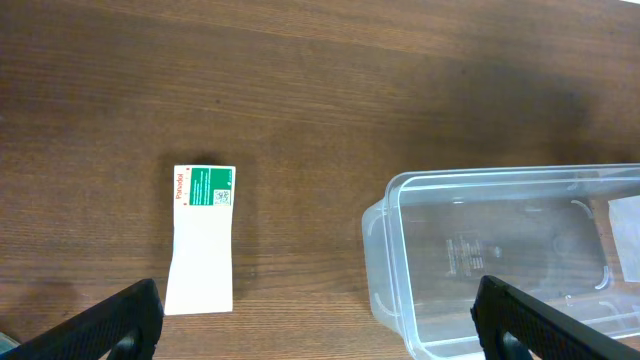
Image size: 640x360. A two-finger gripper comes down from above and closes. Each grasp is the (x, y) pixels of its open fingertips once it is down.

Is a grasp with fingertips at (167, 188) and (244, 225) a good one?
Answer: Yes

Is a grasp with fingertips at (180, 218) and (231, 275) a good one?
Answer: No

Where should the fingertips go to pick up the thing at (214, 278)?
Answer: [[165, 239], [244, 238]]

